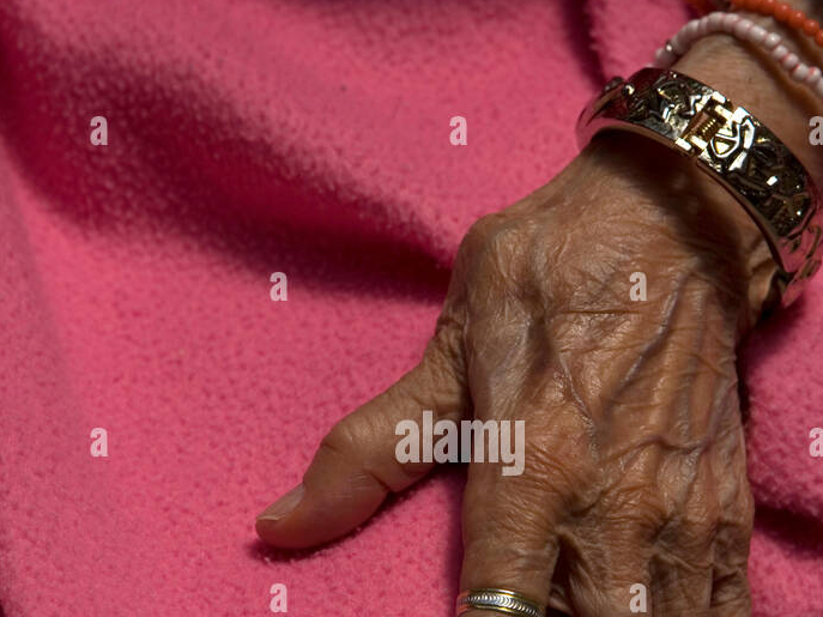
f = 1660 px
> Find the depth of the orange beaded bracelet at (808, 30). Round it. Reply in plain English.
The z-distance from the camera to the orange beaded bracelet at (808, 30) is 0.35 meters.
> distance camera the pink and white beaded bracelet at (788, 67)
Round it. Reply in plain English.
The pink and white beaded bracelet at (788, 67) has a depth from the camera of 0.35 meters.
